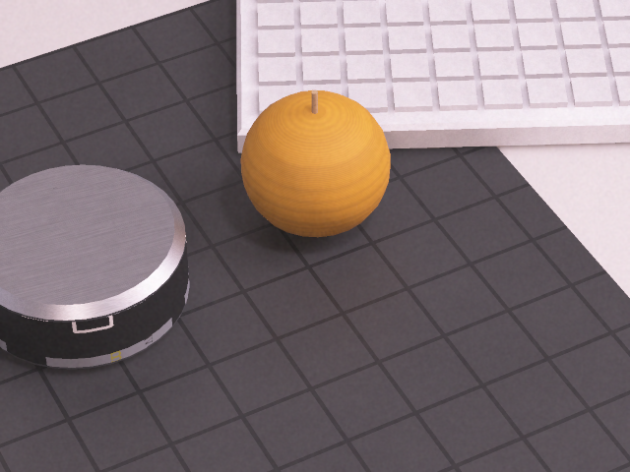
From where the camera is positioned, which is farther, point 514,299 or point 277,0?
point 277,0

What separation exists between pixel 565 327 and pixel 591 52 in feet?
0.491

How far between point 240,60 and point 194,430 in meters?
0.199

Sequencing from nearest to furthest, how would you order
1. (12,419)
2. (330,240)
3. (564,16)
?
(12,419), (330,240), (564,16)

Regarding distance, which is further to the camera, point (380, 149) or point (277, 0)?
point (277, 0)

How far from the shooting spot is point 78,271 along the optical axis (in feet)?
2.551

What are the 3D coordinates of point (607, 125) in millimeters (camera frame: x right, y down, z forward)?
(123, -46, 869)

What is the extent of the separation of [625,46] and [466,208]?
0.373 feet

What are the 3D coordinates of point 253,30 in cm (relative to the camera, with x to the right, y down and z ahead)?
(-2.7, -9.0, 91.3)

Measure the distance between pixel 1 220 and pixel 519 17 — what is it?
0.843ft

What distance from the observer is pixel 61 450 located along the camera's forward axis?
2.496 ft

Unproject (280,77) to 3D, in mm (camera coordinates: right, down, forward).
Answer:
(-15, -68, 886)

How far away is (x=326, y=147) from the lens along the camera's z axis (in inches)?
31.58

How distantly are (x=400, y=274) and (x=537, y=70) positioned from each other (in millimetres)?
124

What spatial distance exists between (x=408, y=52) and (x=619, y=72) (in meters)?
0.091

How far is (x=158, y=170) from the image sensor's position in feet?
2.852

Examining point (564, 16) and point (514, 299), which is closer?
point (514, 299)

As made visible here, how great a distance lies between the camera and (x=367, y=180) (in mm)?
809

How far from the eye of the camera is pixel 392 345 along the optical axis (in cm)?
79.7

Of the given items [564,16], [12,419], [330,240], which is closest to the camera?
[12,419]

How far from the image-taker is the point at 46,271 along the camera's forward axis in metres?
0.778

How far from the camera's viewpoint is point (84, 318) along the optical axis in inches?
30.14

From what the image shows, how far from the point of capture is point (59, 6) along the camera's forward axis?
3.118 ft
